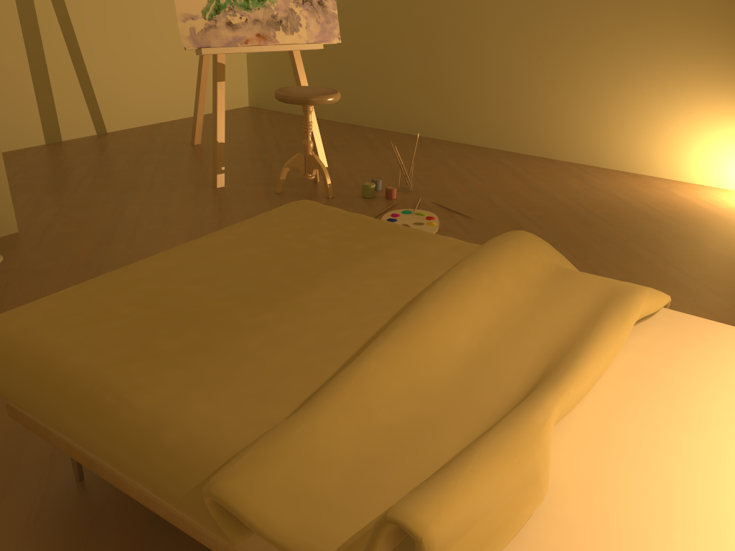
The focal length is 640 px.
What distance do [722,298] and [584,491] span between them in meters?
1.88

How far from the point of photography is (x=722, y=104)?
149 inches

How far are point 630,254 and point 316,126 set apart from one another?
79.9 inches

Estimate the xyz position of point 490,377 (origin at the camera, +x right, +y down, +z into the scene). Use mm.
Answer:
(233, 192, 1203)

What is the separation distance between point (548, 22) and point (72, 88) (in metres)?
3.26

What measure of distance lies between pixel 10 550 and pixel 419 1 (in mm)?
4326

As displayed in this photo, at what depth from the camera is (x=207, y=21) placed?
10.9 feet

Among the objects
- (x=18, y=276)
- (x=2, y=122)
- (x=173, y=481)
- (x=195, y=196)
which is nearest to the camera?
(x=173, y=481)

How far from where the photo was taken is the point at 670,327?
1483 mm

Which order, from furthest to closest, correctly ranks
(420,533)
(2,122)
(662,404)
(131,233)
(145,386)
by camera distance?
1. (2,122)
2. (131,233)
3. (662,404)
4. (145,386)
5. (420,533)

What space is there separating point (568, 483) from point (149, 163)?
11.7 feet

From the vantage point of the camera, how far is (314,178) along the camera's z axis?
3565mm

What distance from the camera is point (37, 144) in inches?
169

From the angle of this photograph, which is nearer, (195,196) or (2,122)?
(195,196)

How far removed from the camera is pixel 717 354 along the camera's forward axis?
1.38 meters

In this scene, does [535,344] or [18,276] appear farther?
[18,276]

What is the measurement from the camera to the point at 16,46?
402cm

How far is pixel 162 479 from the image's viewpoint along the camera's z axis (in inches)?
39.4

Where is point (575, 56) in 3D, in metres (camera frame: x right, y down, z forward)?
(1.36, -1.43, 4.15)

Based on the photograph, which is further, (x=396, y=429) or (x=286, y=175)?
(x=286, y=175)

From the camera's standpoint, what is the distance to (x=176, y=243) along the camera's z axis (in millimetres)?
2833

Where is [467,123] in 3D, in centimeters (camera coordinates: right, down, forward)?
(74, -113, 473)

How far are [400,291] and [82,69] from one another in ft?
12.7
